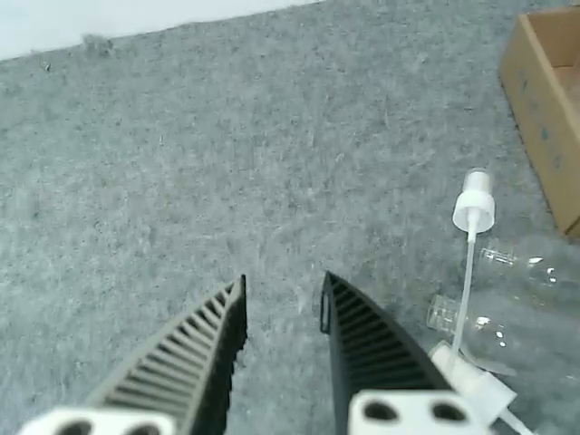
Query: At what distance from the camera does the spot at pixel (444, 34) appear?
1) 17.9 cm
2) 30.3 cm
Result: 2) 30.3 cm
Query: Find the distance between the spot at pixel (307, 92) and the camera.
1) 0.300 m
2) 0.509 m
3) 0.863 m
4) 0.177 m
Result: 1) 0.300 m
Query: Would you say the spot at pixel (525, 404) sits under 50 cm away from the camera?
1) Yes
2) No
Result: 1) Yes
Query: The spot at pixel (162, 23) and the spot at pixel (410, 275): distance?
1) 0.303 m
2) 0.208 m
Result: 1) 0.303 m
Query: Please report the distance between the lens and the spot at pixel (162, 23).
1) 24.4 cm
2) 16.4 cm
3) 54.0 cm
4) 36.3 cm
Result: 4) 36.3 cm
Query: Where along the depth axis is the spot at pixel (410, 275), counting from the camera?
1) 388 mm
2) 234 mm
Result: 2) 234 mm
